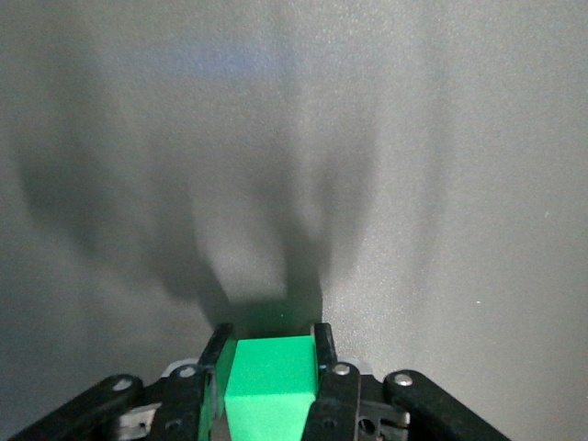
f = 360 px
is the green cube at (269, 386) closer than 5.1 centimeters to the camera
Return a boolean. false
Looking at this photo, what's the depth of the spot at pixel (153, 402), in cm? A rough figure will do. 11 centimeters
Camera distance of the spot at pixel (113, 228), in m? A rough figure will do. 0.15 meters
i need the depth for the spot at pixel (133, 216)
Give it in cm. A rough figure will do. 14 centimeters
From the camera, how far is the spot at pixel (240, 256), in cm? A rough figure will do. 15 centimeters
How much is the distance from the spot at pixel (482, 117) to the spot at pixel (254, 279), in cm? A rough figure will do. 11 centimeters
